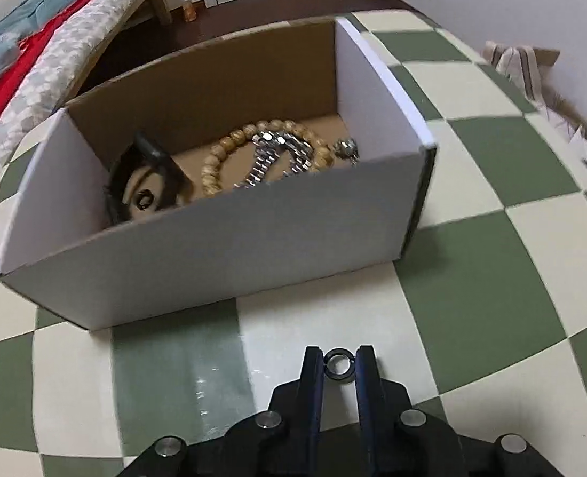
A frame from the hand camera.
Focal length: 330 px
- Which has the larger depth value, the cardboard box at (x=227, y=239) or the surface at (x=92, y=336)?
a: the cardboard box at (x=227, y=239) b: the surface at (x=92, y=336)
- b
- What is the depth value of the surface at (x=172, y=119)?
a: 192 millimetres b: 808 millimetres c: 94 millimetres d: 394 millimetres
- a
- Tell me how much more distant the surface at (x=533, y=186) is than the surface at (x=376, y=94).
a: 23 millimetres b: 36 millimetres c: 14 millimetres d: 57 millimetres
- b
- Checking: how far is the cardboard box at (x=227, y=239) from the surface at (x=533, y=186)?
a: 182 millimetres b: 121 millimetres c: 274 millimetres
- a
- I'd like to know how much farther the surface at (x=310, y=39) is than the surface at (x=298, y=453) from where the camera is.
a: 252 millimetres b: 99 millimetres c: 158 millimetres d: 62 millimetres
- b
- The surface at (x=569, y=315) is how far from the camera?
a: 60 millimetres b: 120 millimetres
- b
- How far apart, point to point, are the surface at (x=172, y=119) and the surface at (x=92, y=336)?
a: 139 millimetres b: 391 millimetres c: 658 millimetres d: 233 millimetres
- a
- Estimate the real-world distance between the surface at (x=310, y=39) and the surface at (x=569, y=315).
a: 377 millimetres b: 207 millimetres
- b
